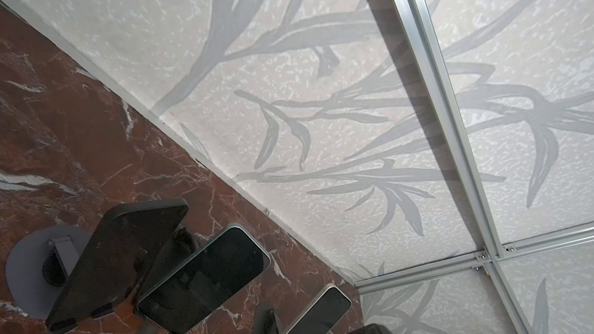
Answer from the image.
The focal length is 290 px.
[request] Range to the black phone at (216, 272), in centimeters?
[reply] 31.6 cm.
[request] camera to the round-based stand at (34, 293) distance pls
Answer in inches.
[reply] 10.4 in.
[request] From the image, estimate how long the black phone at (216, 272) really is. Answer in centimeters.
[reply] 14.7 cm.
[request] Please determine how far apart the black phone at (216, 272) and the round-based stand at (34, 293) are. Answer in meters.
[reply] 0.168 m.
